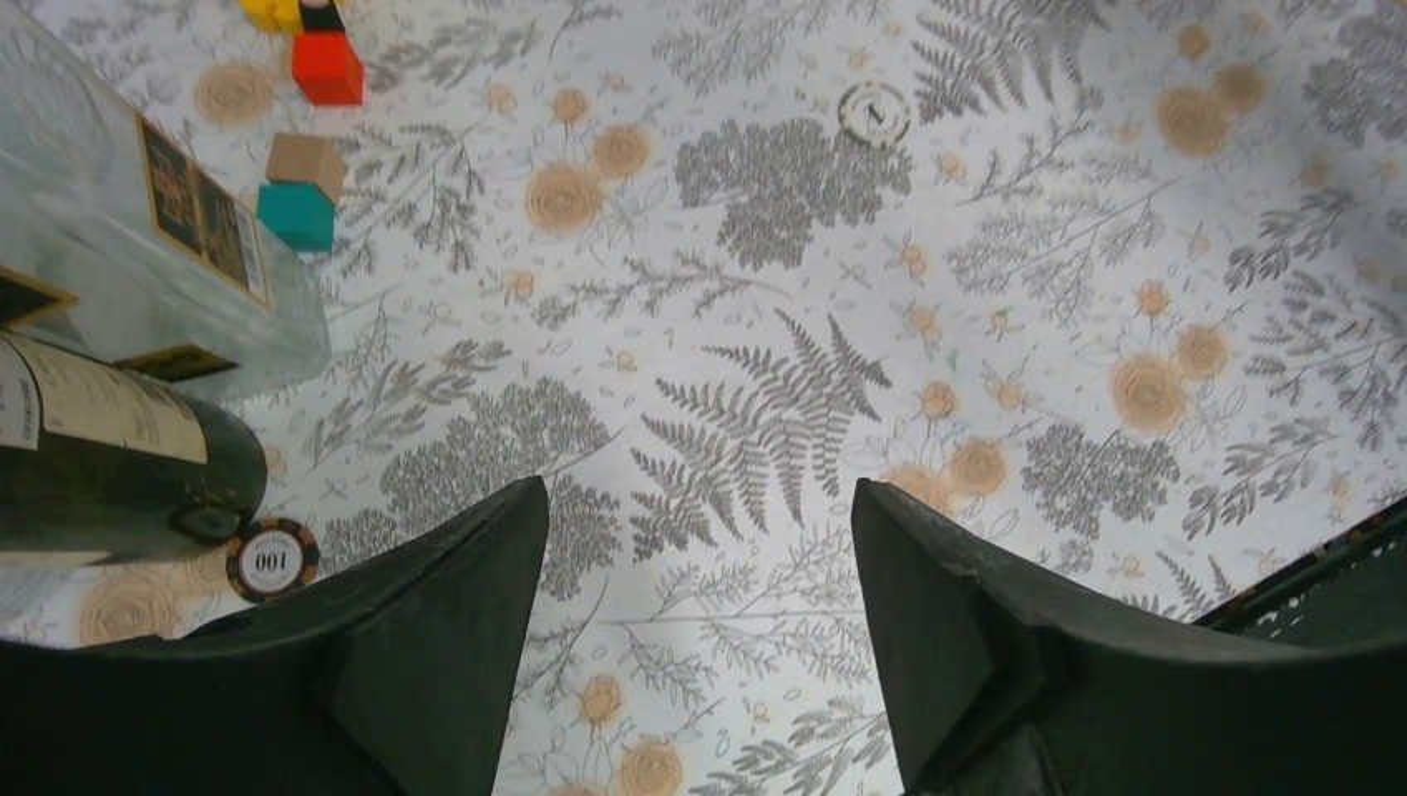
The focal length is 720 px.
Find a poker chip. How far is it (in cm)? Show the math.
Position in the image: (271, 554)
Edges: (229, 579), (312, 537)
Span in the image = √((312 − 229)² + (579 − 537)²) = 93 px
Real span ≈ 4.0 cm
Depth = focal length × real span ÷ span in the image = 720 × 4.0 ÷ 93 = 31.0 cm
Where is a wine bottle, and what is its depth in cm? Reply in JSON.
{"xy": [133, 471], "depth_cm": 24.4}
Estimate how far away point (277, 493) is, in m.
0.33
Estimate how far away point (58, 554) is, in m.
0.24
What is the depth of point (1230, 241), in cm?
40.0
